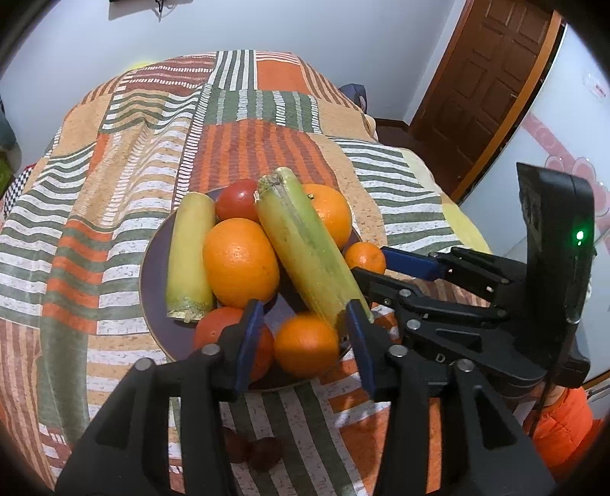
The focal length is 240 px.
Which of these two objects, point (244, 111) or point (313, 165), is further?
point (244, 111)

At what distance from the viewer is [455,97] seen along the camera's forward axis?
132.1 cm

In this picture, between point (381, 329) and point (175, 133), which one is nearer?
point (381, 329)

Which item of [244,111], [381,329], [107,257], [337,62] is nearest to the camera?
[381,329]

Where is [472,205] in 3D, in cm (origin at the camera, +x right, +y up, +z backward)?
(94.1, 22.9, -106.5)

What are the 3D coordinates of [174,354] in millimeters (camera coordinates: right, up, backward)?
(-88, -73, -127)

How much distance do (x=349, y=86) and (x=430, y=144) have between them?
995 millimetres

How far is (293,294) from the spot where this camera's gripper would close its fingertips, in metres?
0.056

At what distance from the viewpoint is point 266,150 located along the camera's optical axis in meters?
0.293

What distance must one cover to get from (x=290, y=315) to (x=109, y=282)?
16.6 cm

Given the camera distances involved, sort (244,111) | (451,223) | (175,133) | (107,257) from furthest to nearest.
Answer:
(244,111)
(451,223)
(175,133)
(107,257)

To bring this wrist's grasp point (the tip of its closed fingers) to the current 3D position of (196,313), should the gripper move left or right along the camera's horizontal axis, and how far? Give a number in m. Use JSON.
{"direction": "left", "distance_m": 0.069}

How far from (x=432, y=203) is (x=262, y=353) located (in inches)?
11.35

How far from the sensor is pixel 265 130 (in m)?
0.313

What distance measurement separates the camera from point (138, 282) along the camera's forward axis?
0.490 feet

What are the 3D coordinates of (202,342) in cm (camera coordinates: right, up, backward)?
(-5.6, -5.2, -11.1)

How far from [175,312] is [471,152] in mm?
2032

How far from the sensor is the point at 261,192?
133 millimetres

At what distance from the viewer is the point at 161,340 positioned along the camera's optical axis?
0.130 m

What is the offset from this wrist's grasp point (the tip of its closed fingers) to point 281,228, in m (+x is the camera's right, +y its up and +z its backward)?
(-0.014, 0.045, -0.002)

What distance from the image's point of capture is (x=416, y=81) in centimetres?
151.2

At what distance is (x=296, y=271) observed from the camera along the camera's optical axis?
0.453ft

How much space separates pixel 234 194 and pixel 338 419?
0.191 metres

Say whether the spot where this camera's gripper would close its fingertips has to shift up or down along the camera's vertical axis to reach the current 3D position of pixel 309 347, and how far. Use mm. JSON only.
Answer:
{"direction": "down", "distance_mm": 23}

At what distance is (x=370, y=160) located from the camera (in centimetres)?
31.7

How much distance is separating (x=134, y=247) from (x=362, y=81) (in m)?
1.778

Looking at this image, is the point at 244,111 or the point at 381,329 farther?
the point at 244,111
